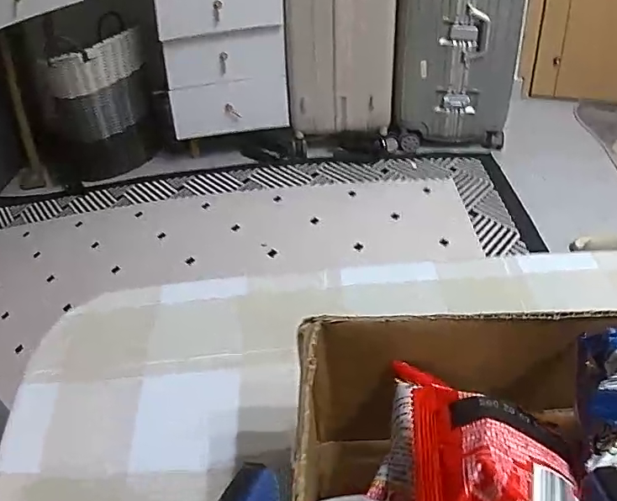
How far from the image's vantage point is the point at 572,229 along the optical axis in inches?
57.04

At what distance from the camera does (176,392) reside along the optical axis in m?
0.350

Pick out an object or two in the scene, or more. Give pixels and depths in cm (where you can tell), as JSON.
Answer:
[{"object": "brown cardboard box", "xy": [529, 347]}, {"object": "table", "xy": [125, 414], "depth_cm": 33.9}, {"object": "red bag", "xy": [487, 473]}]

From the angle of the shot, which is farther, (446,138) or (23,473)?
(446,138)

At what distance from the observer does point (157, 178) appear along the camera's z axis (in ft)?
6.179

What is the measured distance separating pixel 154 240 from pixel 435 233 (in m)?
0.849

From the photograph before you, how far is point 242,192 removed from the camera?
1.726 m

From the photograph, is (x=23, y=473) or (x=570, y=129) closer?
(x=23, y=473)

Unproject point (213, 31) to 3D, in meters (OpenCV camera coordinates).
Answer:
(-0.344, -0.734, 1.617)

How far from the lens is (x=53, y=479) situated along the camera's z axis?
0.301 m

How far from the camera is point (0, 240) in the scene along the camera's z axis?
5.676 ft

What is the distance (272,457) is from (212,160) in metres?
1.734

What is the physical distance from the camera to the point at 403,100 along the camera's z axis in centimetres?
180.7

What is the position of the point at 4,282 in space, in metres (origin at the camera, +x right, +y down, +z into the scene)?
(-1.026, 0.055, 1.521)

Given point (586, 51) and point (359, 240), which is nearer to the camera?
point (359, 240)

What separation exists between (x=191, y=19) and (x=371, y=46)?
0.613 metres

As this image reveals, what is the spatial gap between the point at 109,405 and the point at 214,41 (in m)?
1.554

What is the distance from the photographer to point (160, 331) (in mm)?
400
